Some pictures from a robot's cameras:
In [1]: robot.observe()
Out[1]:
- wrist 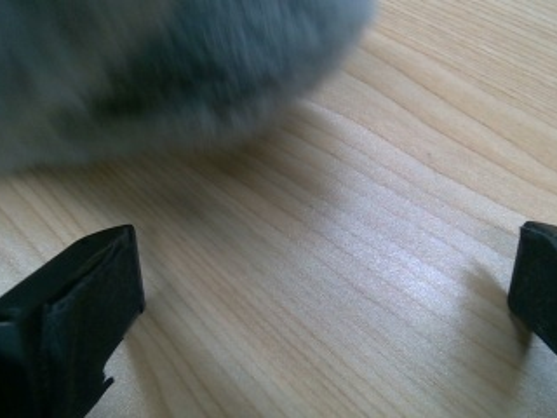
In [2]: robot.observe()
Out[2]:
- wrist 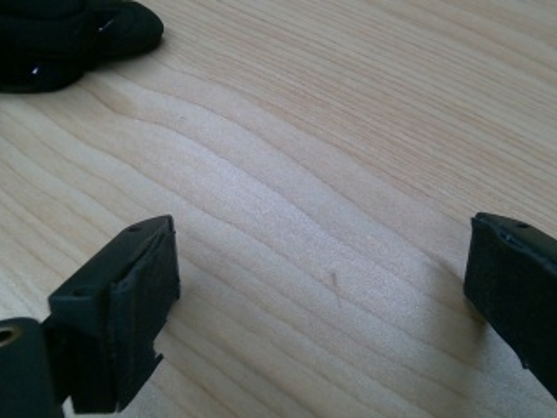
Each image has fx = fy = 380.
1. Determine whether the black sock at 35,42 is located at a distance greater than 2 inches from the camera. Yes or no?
yes
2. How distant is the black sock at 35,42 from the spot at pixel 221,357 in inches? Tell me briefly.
approx 4.8 inches
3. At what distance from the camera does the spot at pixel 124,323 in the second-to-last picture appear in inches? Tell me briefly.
Looks like 3.0 inches.
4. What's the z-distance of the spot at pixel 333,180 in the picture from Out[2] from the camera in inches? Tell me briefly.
Approximately 4.7 inches.
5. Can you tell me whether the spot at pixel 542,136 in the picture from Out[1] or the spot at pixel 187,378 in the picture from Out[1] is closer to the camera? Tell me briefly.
The spot at pixel 187,378 in the picture from Out[1] is nearer.
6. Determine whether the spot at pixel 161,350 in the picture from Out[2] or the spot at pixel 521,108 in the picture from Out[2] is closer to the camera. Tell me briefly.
The spot at pixel 161,350 in the picture from Out[2] sits closer.
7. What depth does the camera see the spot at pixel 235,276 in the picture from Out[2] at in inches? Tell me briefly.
I'd estimate 4.1 inches.
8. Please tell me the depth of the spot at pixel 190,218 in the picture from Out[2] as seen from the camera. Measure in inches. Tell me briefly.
The camera is 4.5 inches from the spot at pixel 190,218 in the picture from Out[2].
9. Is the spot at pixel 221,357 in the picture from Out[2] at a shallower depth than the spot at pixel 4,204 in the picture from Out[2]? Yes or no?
yes
